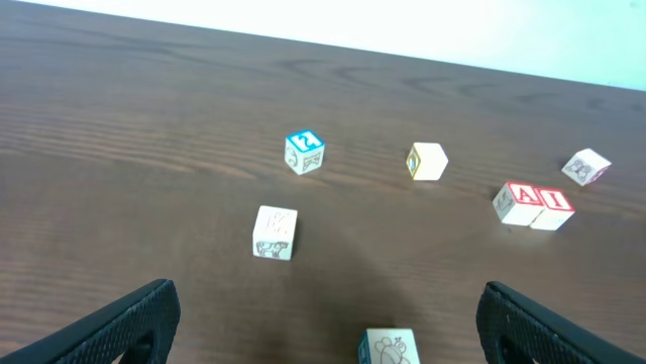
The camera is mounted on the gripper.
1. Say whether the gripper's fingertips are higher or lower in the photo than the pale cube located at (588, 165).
lower
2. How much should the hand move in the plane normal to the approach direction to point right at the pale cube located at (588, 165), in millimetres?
right 307 and down 76
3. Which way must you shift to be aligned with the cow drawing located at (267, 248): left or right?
left
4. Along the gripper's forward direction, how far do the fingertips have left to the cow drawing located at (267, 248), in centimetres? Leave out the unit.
13.4
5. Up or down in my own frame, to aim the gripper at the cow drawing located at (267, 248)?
down
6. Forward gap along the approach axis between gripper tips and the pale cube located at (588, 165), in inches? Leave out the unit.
10.9
